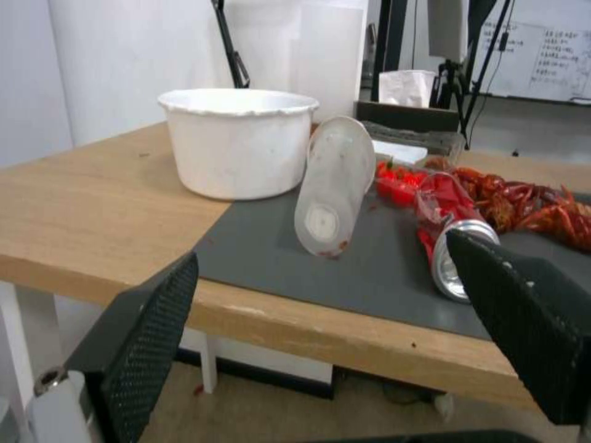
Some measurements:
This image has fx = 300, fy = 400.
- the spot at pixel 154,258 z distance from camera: 28.2 cm
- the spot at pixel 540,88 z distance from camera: 222.7 cm
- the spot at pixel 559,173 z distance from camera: 63.5 cm
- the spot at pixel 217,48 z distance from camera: 82.0 cm
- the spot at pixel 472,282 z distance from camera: 10.0 cm
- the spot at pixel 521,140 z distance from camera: 256.2 cm
